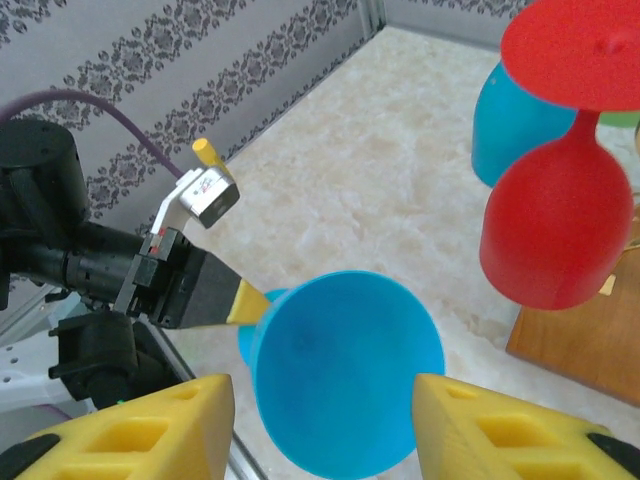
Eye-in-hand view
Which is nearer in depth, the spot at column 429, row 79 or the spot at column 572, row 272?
spot at column 572, row 272

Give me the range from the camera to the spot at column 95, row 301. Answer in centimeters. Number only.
30.0

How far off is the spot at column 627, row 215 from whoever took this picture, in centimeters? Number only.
20.1

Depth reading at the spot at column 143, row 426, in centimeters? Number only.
7.1

